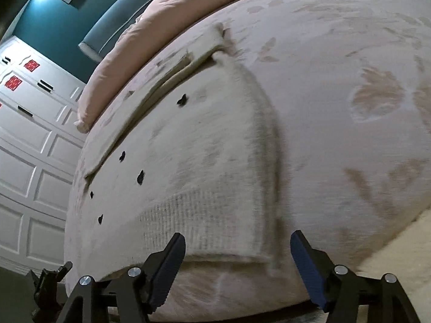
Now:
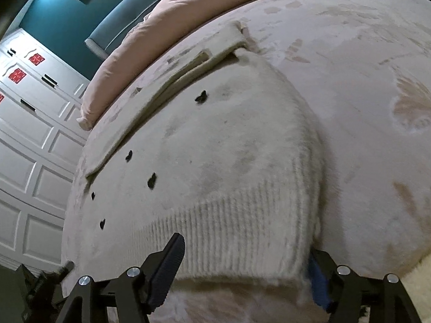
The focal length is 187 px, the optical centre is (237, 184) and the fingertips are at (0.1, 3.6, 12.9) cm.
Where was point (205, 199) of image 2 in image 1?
[180, 190]
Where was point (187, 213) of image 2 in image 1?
[167, 203]
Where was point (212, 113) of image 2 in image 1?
[190, 115]
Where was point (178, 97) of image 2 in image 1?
[164, 101]
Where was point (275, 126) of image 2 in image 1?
[237, 125]
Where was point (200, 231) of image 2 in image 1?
[176, 218]
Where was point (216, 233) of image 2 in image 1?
[189, 218]
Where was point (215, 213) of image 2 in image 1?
[188, 202]
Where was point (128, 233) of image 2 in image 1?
[121, 225]
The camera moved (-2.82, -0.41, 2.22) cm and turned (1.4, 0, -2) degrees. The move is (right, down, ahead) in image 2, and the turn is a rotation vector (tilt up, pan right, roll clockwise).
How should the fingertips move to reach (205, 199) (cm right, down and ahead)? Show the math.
Same point in image 1: (180, 190)
Lens distortion: small
Corrected for the turn = (180, 190) rotated by (-1.4, 0, 2) degrees = (180, 193)
Shift in x = 180 - 205 = -25 px
Pixels from centre = 180 - 237 = -57 px
Depth = (focal length * move right - pixels from centre * move ahead) / shift = (187 * (-2.82) - (-57) * 2.22) / (-25) = (-527.34 - (-126.54)) / (-25) = -400.8 / (-25) = 16.0 cm
Right of the camera = (x - centre x) * depth / focal length = (205 - 237) * 16.0 / 187 = -2.7 cm
Down from the camera = (y - centre y) * depth / focal length = (199 - 184) * 16.0 / 187 = 1.3 cm
Offset = (right, down, depth) - fingertips = (-2.7, 1.3, 16.0) - (0.1, 3.6, 12.9) = (-2.8, -2.3, 3.1) cm
Would the fingertips close on that exact spot? no
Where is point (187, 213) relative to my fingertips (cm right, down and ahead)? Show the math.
Same point in image 1: (167, 203)
Lens distortion: too large to triangulate
Depth ~ 15.5 cm
Right of the camera ~ -4.3 cm
Down from the camera ~ 2.5 cm
Offset = (right, down, depth) - fingertips = (-4.3, 2.5, 15.5) - (0.1, 3.6, 12.9) = (-4.4, -1.1, 2.6) cm
Would the fingertips close on that exact spot? no
